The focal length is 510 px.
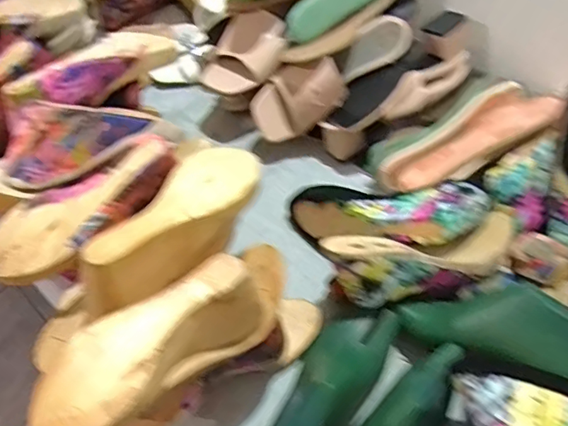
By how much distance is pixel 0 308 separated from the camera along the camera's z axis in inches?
56.91

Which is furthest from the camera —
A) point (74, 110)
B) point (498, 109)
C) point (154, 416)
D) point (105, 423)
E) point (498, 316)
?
point (498, 109)

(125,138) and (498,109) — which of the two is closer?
(125,138)

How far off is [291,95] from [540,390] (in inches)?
18.79

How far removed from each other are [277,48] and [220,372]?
483mm

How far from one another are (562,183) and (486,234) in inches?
4.04

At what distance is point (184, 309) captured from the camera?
40.7 centimetres

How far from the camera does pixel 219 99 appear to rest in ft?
2.93

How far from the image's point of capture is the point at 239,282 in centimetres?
43.1

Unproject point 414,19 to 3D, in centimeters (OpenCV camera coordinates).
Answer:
(18.5, -28.3, 83.0)

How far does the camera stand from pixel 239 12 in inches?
31.10

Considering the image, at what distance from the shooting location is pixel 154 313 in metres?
0.40

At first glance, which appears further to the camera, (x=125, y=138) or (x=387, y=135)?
(x=387, y=135)

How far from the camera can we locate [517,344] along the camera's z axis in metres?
0.56

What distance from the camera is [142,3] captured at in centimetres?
96.1

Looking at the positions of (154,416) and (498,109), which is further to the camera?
(498,109)

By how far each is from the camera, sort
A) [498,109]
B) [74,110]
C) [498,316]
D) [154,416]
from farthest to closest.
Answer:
[498,109] > [498,316] > [74,110] > [154,416]

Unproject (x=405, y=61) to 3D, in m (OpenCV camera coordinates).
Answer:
(0.180, -0.232, 0.859)

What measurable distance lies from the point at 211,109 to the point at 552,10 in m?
0.50

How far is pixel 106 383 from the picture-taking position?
1.203 feet

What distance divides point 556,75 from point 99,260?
693 mm

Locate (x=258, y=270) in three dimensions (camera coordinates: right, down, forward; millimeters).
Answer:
(-29, 62, 540)

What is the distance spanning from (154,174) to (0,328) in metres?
1.23
